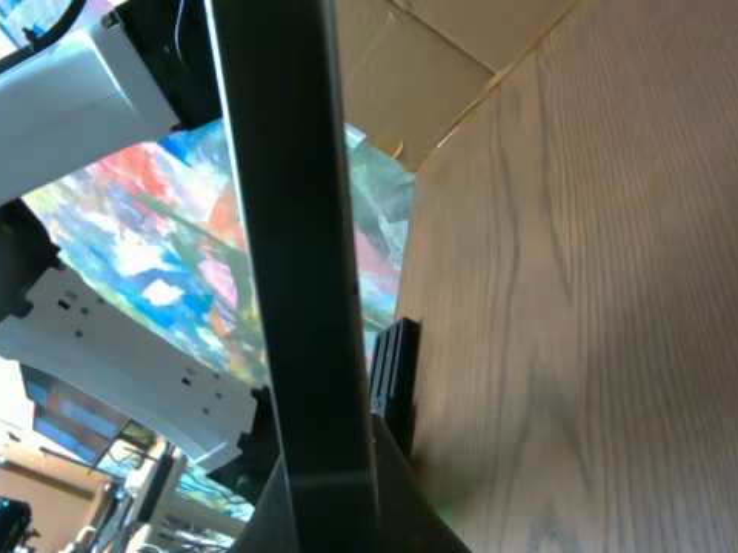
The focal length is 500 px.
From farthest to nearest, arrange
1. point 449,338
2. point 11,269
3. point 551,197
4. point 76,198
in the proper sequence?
point 76,198 > point 449,338 > point 551,197 > point 11,269

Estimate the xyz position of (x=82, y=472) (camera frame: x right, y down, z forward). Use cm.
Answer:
(-200.9, 137.6, 331.4)

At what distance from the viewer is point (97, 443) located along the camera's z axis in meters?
2.076

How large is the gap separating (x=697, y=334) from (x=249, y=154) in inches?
12.89

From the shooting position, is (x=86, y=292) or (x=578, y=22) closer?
(x=86, y=292)

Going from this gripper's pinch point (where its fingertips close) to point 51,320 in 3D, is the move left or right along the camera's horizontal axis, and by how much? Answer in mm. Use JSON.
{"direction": "left", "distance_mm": 208}

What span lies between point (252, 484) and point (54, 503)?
13.068 feet

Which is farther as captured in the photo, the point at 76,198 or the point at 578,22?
the point at 76,198

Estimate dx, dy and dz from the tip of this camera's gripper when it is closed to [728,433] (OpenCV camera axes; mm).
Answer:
(186, 44, 168)

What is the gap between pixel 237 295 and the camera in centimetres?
130.0

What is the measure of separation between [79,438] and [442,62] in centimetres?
217.8

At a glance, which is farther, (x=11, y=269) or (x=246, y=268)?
(x=246, y=268)

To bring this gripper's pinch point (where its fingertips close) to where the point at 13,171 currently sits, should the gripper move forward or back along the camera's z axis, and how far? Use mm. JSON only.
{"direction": "forward", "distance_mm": 149}

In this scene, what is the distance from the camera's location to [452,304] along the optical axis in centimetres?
55.1

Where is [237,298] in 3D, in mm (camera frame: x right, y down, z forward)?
(-352, 59, 1306)

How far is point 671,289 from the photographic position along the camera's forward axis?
330mm

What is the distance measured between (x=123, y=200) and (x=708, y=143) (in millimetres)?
1076

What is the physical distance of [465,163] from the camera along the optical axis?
0.703m

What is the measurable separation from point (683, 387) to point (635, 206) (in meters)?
0.152

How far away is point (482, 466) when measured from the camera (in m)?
0.397

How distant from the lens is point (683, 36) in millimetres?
434

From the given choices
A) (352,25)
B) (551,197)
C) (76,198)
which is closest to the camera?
(551,197)

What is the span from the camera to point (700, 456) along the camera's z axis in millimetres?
268

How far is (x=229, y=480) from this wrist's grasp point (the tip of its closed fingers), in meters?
0.342

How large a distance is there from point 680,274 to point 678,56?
0.213 metres

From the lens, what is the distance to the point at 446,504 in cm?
41.1

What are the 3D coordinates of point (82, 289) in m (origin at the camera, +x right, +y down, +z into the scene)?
(-0.210, 0.010, 0.348)
